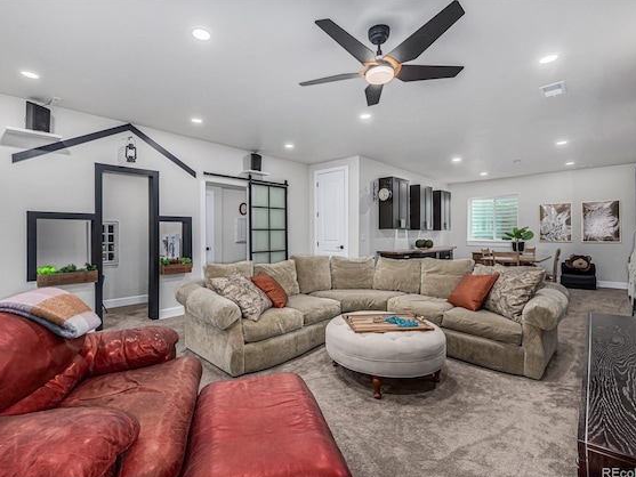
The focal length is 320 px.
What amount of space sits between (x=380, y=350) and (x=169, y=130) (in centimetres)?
409

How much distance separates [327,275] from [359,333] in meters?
1.79

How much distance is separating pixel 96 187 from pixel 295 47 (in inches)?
121

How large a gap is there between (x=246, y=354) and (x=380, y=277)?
2180 millimetres

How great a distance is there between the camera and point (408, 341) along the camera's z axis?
2.41 meters

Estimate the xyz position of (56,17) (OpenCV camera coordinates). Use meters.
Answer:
(-1.75, -1.48, 2.13)

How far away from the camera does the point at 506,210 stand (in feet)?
27.5

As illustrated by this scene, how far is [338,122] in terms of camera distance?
13.8ft

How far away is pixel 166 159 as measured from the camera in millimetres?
4583

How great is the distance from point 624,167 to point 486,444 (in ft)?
25.2

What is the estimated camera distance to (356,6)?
6.81 feet

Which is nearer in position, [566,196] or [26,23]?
[26,23]

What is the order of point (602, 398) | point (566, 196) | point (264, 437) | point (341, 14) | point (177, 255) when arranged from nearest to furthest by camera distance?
point (602, 398) → point (264, 437) → point (341, 14) → point (177, 255) → point (566, 196)

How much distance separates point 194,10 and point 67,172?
2766 millimetres

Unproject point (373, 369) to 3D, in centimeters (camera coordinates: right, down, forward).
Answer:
(41, 96, 237)

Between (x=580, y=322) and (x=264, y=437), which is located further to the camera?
(x=580, y=322)

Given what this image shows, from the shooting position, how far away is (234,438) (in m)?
1.19

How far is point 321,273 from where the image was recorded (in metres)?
4.29

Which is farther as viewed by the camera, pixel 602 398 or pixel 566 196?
pixel 566 196

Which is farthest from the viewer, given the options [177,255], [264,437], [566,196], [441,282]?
[566,196]

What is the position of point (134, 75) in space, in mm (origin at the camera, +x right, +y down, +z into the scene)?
(-1684, -1487, 2930)

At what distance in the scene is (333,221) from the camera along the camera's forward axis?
6299 mm

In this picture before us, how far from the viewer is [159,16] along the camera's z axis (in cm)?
214
